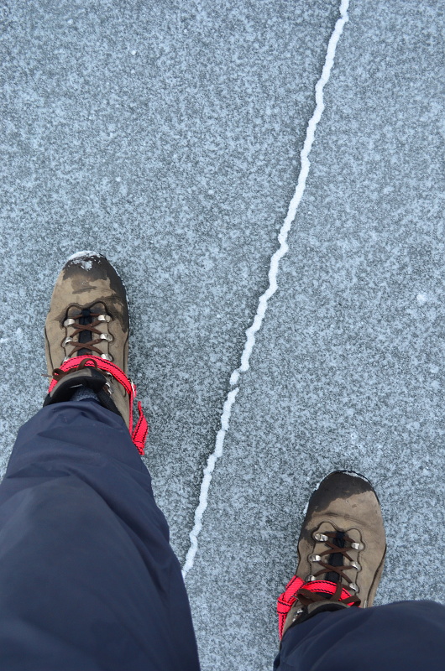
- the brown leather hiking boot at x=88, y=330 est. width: 11.2 cm.
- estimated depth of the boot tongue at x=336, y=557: 78.3 cm.
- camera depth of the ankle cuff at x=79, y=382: 71.8 cm.
